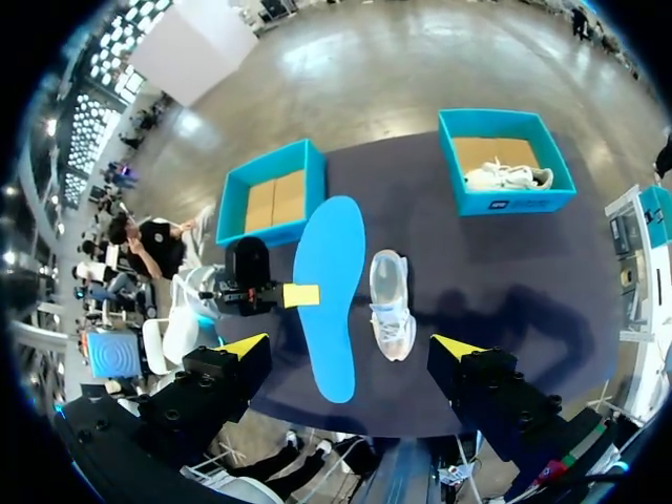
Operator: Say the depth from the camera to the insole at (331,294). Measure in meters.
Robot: Around 0.243m.
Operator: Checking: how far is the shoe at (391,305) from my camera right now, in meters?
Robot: 0.434m.
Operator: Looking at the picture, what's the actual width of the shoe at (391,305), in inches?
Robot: About 3.1in.
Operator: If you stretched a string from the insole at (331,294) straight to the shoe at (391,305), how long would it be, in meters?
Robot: It comes to 0.223m.
